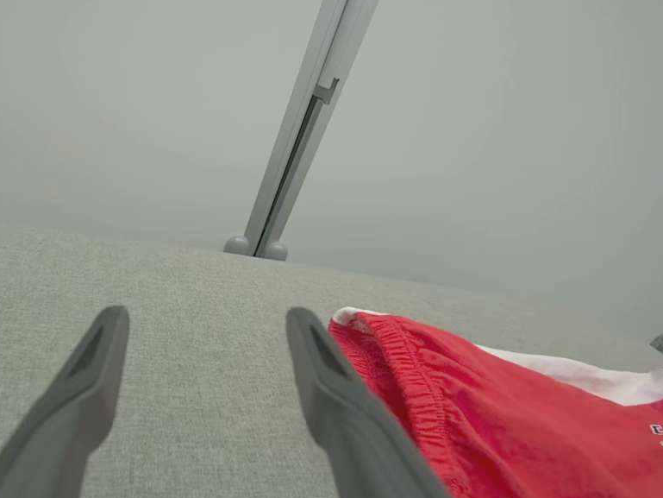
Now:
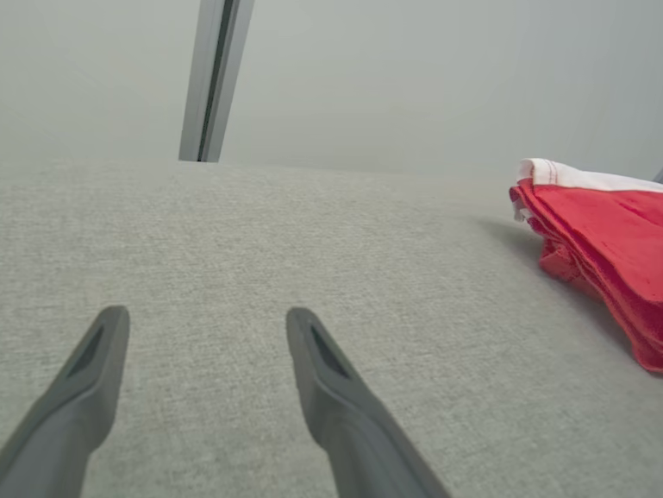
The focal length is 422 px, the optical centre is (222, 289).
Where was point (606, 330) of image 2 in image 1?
hidden
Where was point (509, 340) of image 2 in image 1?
hidden
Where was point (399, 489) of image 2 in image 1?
on the gripper
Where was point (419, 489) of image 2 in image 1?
on the gripper
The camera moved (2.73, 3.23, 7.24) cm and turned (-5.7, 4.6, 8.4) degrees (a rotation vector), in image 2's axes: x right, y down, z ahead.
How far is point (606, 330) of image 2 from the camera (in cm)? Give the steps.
Match in image 1: hidden, so can't triangulate
Estimated depth ~ 21.3 cm
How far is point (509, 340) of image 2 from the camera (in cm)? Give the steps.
Match in image 1: hidden, so can't triangulate
Estimated depth ~ 18.8 cm
